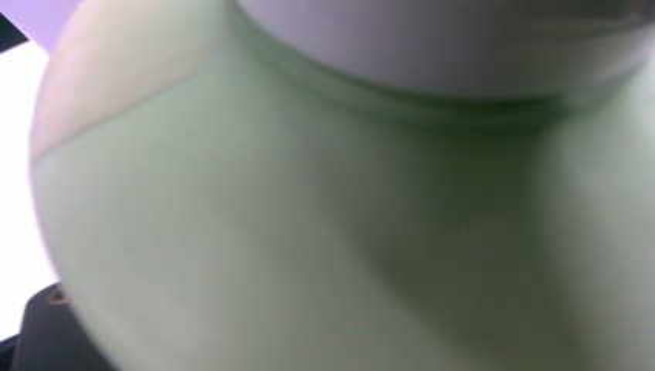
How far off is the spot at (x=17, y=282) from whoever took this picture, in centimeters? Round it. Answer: It's 21 centimeters away.
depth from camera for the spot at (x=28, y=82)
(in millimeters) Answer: It's about 296 millimeters away.
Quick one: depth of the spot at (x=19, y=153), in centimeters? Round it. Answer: 26 centimeters or so.
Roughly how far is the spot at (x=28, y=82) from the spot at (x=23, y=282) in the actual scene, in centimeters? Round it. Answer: Approximately 19 centimeters.
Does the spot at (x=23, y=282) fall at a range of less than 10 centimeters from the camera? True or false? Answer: False.
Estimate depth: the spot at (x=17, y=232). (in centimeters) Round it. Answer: Roughly 23 centimeters from the viewpoint.
